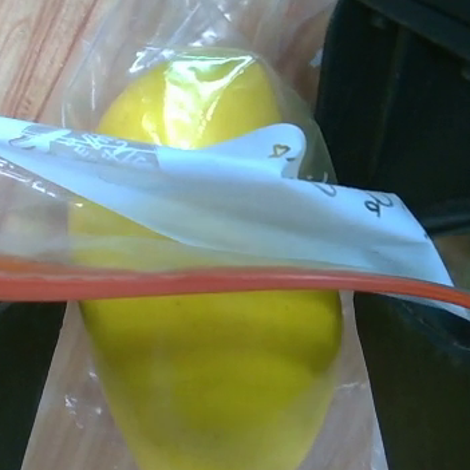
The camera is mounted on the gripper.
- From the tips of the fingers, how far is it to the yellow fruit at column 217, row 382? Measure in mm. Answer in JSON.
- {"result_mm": 41}
